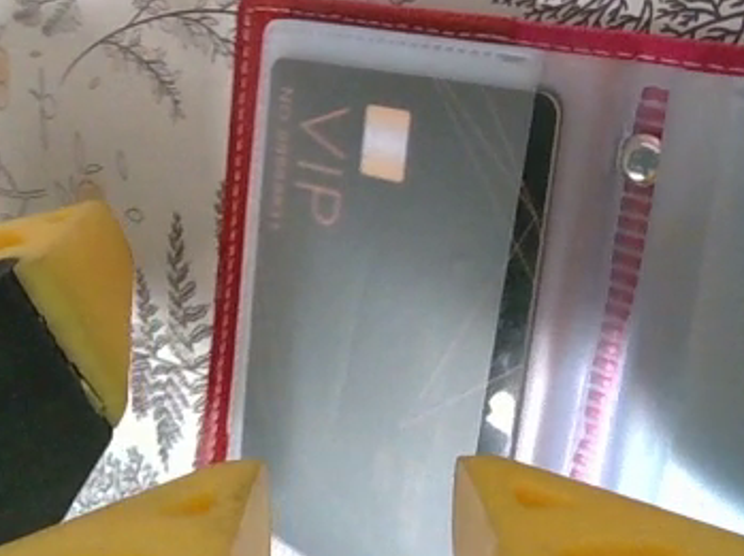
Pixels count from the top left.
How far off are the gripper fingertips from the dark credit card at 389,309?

0.045m

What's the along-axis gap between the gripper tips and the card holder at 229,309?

0.069m

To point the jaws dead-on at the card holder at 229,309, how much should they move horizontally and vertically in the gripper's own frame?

left 0.025m and down 0.022m

